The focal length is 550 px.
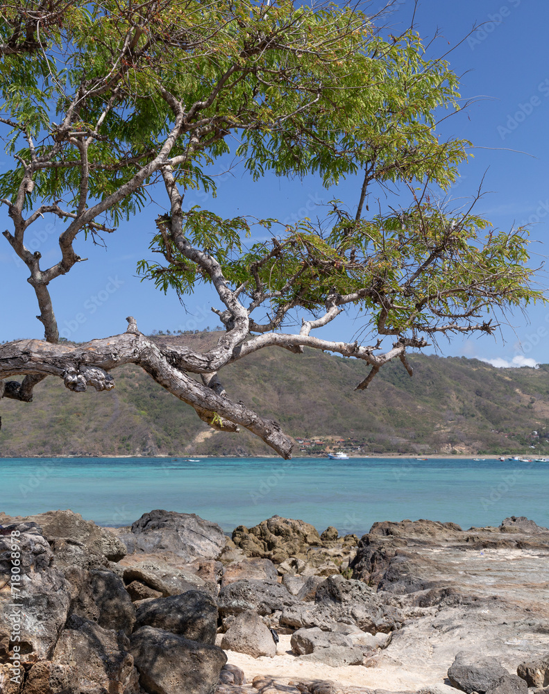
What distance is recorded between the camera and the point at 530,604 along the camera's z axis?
6.89 m

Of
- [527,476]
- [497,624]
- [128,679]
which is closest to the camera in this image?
[128,679]

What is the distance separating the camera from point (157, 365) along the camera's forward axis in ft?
11.9

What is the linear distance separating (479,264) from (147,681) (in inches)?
182

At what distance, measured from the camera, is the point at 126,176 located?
634 centimetres

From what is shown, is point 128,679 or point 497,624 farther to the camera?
point 497,624

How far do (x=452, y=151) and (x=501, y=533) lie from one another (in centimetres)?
1192

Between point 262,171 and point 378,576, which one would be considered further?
point 378,576

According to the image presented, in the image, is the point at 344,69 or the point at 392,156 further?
the point at 392,156

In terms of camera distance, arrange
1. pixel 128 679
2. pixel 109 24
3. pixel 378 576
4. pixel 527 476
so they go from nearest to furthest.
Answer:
pixel 128 679, pixel 109 24, pixel 378 576, pixel 527 476

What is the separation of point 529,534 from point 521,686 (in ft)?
38.1

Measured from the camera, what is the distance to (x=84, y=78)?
547cm

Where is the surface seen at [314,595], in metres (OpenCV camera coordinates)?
(0.56, 3.50, 7.79)

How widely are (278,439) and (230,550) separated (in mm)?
8149

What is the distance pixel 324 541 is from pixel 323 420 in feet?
204

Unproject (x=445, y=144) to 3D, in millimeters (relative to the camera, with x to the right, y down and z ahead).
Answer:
(1650, -1955, 5352)

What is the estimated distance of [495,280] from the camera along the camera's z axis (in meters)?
5.40

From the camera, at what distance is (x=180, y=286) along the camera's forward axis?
699 centimetres

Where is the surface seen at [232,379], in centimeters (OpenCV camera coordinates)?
(-492, 383, 6438)

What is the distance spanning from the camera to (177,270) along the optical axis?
6695 millimetres

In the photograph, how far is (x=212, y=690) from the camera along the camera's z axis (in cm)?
423

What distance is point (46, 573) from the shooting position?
3807 millimetres

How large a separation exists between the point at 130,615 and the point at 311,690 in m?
1.64
